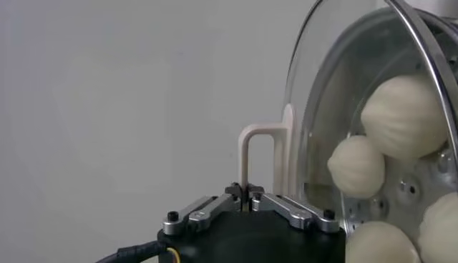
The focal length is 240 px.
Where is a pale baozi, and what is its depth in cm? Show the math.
Pixel: (355, 161)
Endpoints: (337, 146), (378, 190)
Apparent span = √((378 − 337)² + (190 − 146)²) = 60 px
True span ≈ 6.9 cm
Depth = focal length × true span ÷ apparent span = 240 × 6.9 ÷ 60 = 27.6 cm
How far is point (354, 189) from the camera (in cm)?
28.2
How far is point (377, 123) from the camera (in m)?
0.222
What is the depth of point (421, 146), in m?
0.208
